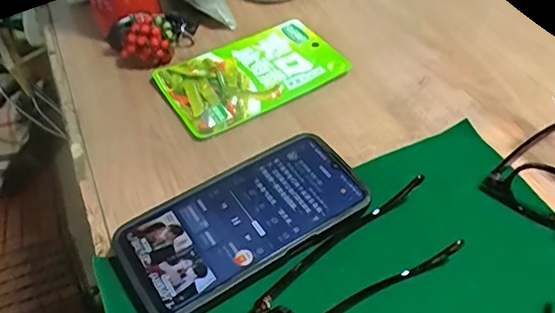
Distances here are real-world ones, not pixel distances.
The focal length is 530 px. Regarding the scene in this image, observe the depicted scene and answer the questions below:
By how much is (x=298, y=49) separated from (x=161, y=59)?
0.427 ft

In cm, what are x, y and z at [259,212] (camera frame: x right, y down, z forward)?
(-1.2, 3.8, 35.5)

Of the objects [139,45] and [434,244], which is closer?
[434,244]

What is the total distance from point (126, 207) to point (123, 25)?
204 mm

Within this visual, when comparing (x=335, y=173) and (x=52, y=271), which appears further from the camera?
(x=52, y=271)

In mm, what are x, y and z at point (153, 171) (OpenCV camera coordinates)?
(-98, 12, 413)

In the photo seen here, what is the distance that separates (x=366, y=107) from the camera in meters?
0.451

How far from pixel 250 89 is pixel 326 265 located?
19.1 cm

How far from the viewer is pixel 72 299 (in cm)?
77.6

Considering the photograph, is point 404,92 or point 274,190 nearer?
point 274,190

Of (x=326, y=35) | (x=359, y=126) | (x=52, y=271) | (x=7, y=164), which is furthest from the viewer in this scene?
(x=7, y=164)

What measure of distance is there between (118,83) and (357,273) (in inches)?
11.79

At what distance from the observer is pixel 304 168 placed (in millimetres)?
380

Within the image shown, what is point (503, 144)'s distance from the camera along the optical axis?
0.408 metres

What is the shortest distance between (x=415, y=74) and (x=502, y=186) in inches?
5.83

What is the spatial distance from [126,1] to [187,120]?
0.496 ft

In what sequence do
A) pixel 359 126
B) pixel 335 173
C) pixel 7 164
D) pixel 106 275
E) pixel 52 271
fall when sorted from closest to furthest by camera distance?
pixel 106 275, pixel 335 173, pixel 359 126, pixel 52 271, pixel 7 164

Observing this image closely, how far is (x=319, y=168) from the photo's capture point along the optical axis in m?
0.380

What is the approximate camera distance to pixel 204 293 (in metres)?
0.319

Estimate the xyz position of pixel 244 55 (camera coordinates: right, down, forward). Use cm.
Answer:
(-3.1, -9.6, 49.7)

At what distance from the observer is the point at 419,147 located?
407 mm

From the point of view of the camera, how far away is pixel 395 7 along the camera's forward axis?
0.568 m

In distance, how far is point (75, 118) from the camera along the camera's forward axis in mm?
453
